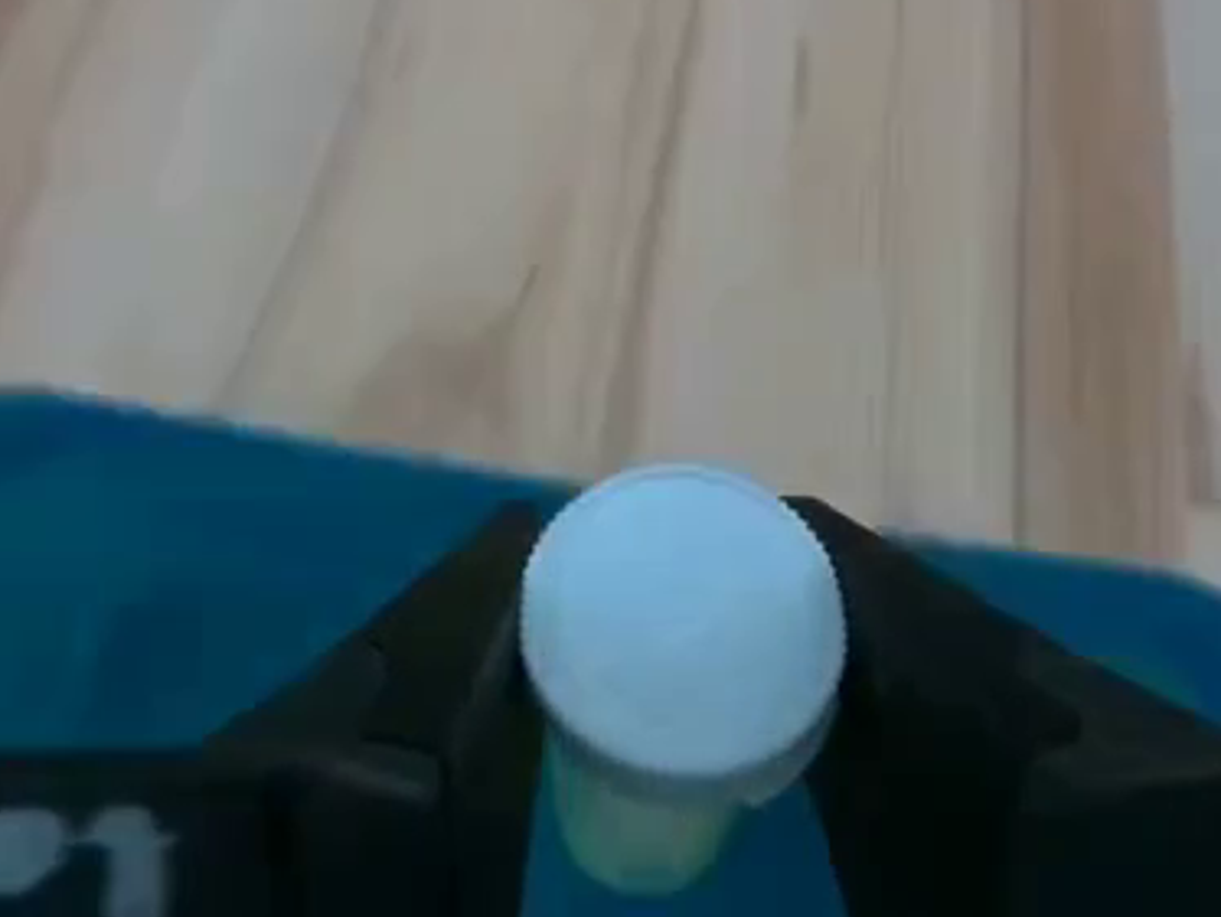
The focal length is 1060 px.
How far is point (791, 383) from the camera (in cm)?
21.2
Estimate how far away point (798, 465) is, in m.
0.206
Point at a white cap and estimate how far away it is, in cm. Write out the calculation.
Pixel: (680, 628)
Edge pixels: (523, 597), (841, 655)
Span in pixels = √((841 − 523)² + (655 − 597)²) = 323 px
Actual span ≈ 2.5 cm
Distance = focal length × actual span ÷ span in pixels = 1060 × 2.5 ÷ 323 = 8.2 cm
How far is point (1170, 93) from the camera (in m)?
0.243
